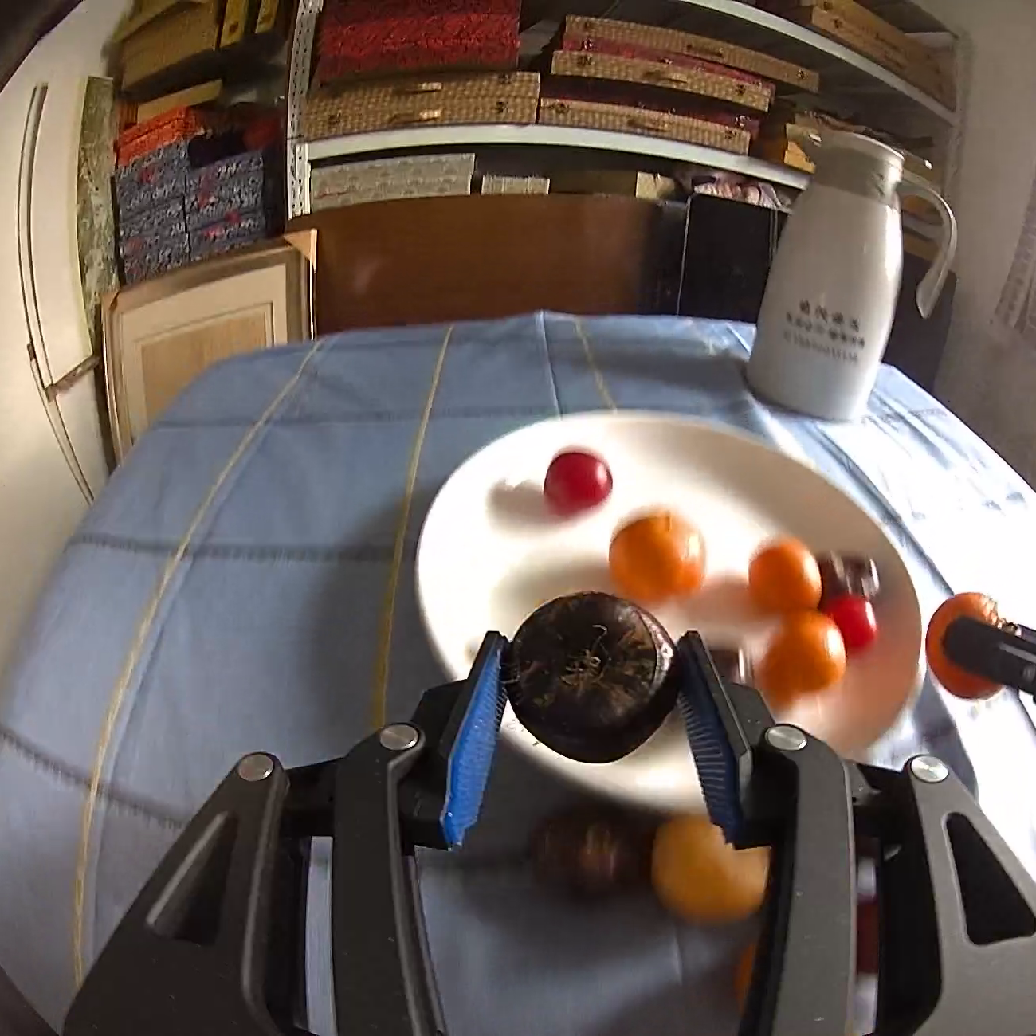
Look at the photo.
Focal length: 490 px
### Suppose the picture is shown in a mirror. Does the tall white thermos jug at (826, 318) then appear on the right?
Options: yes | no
no

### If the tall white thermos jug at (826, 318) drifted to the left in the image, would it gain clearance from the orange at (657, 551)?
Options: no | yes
no

